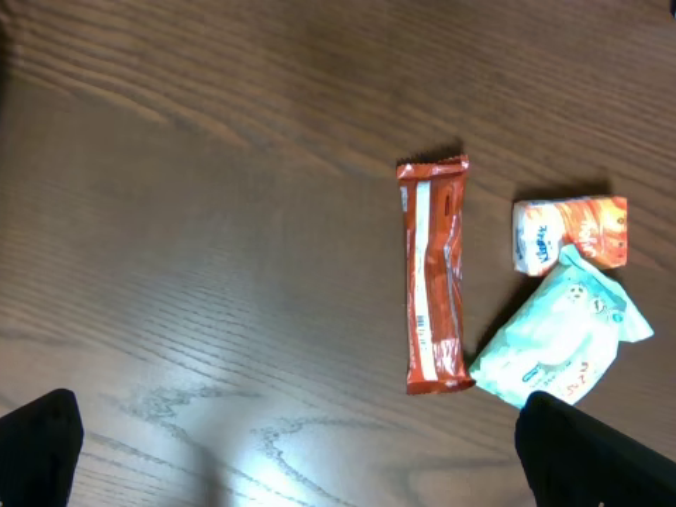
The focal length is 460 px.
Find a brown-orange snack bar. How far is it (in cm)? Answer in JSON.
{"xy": [433, 182], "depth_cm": 33.6}
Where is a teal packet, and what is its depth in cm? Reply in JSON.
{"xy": [549, 354], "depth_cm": 32.7}
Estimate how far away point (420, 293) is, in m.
0.344
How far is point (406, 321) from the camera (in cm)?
36.1
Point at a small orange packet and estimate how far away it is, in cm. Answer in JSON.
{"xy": [583, 223], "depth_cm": 32.6}
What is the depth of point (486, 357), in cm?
34.6
